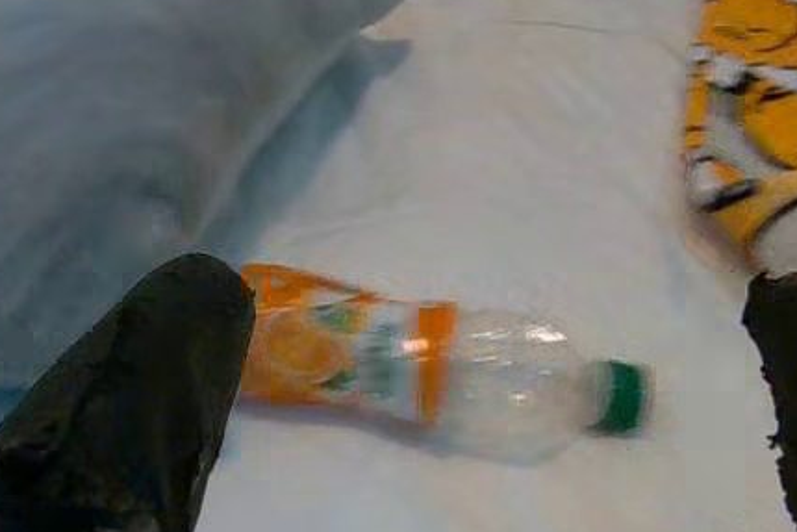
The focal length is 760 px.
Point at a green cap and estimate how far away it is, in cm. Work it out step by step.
Position in the image: (627, 380)
Edge pixels: (616, 433), (629, 366)
Apparent size = √((629 − 616)² + (433 − 366)²) = 68 px
Physical size ≈ 2.9 cm
Depth = focal length × physical size / apparent size = 760 × 2.9 / 68 = 32.4 cm
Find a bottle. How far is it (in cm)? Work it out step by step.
Position in the image: (495, 382)
Edge pixels: (425, 430), (450, 304)
Apparent size = √((450 − 425)² + (430 − 304)²) = 128 px
Physical size ≈ 5.2 cm
Depth = focal length × physical size / apparent size = 760 × 5.2 / 128 = 30.9 cm
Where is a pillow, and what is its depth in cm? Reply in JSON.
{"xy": [88, 38], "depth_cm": 29.6}
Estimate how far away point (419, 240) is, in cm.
42.2
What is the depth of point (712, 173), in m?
0.444
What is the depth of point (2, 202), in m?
0.259
